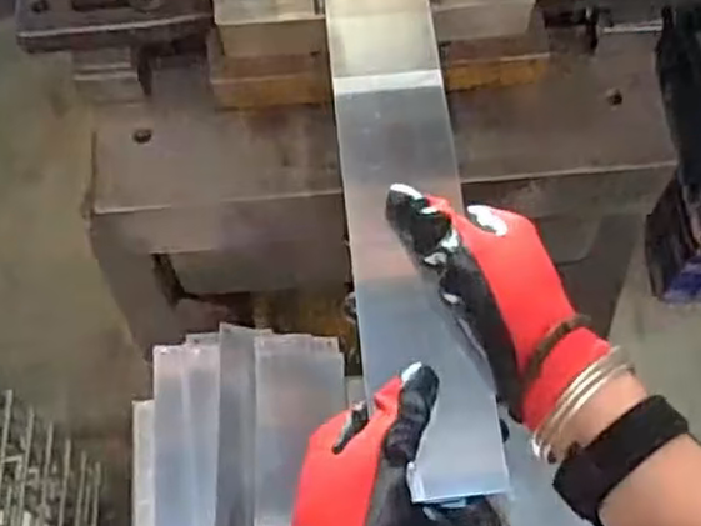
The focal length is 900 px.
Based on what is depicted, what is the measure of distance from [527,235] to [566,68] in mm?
186

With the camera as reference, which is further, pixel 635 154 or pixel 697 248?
pixel 697 248

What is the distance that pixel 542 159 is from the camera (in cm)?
58.1

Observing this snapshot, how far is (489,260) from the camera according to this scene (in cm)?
42.6

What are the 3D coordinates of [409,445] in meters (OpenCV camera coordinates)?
(0.027, 0.083, 0.404)

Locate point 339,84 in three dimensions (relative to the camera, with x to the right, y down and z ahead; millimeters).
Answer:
(-6, -99, 510)

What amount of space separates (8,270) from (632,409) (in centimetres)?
111.5

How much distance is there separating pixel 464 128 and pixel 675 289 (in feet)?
2.574

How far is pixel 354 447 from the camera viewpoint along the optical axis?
15.50 inches

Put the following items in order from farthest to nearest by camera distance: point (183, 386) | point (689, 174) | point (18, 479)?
point (689, 174) > point (18, 479) > point (183, 386)

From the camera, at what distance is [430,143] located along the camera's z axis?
49.2cm

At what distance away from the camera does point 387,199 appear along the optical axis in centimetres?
47.1

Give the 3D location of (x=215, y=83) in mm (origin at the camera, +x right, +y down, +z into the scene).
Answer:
(-81, -109, 563)

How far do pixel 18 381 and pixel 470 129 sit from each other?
943 mm

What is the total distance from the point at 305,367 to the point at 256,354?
3.6cm

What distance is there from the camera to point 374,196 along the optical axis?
0.478m

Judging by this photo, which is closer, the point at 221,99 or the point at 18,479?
the point at 221,99

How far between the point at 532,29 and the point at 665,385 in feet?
2.718

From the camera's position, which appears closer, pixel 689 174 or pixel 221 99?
pixel 221 99

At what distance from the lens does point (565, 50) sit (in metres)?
0.592

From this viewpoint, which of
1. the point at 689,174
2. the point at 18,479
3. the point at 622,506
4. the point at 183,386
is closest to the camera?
the point at 622,506

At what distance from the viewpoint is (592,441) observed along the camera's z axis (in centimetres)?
39.2

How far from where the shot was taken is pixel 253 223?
57.5cm
